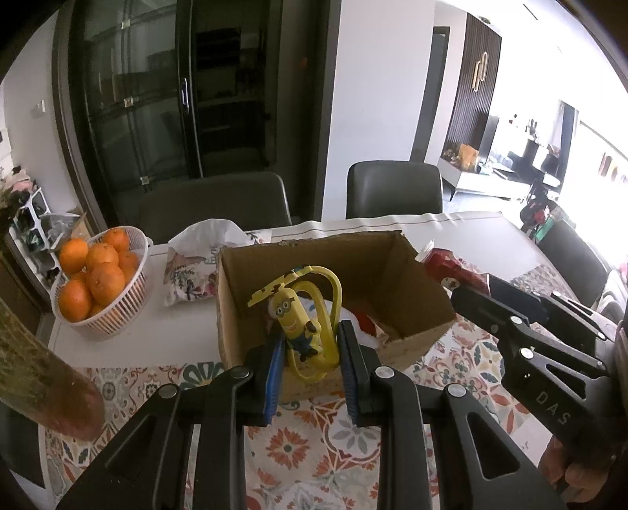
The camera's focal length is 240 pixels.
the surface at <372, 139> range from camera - 49.9 inches.
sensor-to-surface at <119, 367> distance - 10.9 inches.
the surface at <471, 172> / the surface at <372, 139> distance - 65.3 inches.
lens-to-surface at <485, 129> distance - 81.2 inches.
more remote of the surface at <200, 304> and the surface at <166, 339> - The surface at <200, 304>.
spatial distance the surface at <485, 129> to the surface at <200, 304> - 134.3 inches.
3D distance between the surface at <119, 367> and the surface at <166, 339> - 4.2 inches.
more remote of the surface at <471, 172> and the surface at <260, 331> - The surface at <471, 172>.
